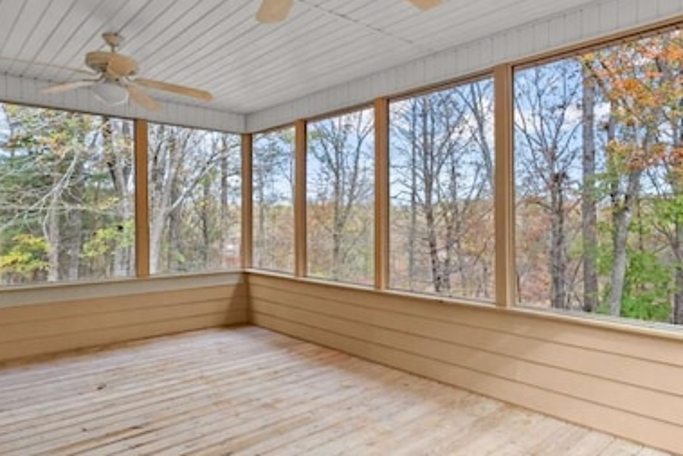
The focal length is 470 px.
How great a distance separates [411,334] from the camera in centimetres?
408

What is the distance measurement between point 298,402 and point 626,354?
7.41 ft

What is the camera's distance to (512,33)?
3.36 m

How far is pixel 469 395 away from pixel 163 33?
359cm

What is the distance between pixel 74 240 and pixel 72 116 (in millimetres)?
1335

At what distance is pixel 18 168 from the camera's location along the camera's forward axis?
16.9 ft

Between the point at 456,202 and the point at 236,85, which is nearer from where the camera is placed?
the point at 456,202

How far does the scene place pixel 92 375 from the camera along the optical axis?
4.31 metres

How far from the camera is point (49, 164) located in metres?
5.30

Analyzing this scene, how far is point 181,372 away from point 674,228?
402 cm

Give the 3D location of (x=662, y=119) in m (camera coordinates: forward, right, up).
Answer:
(2.71, 2.03, 0.68)

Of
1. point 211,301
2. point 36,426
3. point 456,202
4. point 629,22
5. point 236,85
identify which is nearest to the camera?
point 629,22

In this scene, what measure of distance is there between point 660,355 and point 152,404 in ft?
11.2

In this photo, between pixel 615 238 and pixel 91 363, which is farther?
pixel 91 363

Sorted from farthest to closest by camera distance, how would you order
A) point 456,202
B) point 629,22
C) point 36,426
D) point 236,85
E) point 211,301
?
1. point 211,301
2. point 236,85
3. point 456,202
4. point 36,426
5. point 629,22

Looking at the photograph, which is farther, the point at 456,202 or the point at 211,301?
the point at 211,301

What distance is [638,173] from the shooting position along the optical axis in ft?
9.24

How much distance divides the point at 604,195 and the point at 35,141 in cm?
542

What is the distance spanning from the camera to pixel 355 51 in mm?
3949

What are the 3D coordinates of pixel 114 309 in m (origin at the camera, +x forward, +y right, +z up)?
(5.41, -2.40, -0.87)

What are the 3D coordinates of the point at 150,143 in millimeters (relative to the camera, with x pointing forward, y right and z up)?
(5799, -2191, 1001)

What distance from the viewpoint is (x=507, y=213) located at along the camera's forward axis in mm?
3466

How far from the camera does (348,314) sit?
4.75 meters
